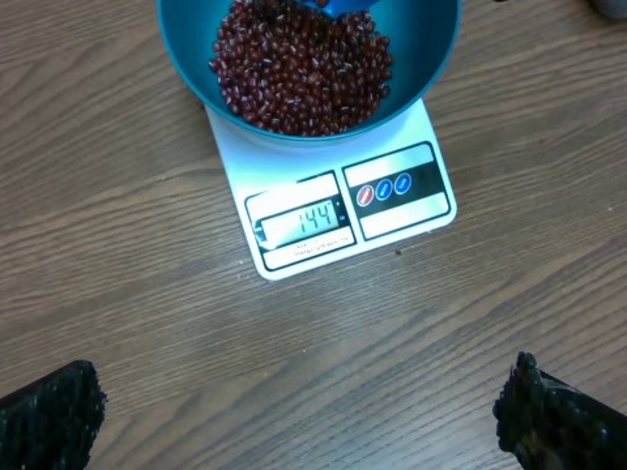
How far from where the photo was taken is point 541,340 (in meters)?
0.317

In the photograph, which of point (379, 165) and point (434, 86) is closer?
point (379, 165)

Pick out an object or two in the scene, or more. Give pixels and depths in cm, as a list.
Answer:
- wooden table (48, 235): 31.4 cm
- beans (302, 65): 26.9 cm
- scale (341, 196): 30.4 cm
- bowl (419, 59): 26.9 cm

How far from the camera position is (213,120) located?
11.96 inches

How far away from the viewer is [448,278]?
0.319 metres

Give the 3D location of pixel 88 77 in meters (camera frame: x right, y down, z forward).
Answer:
(-0.176, -0.123, 0.328)

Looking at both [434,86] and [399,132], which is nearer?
[399,132]

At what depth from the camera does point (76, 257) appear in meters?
0.313

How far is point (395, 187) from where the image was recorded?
30.6 cm

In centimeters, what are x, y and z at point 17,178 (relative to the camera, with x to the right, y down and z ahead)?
(-22.5, -4.3, 31.8)

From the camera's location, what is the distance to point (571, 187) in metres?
0.330

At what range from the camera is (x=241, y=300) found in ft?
1.028

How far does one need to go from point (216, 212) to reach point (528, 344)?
25.4cm

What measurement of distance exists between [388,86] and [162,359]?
0.822 ft

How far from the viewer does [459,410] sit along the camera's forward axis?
309mm

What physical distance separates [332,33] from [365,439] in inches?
11.17

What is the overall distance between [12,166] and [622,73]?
0.485 m
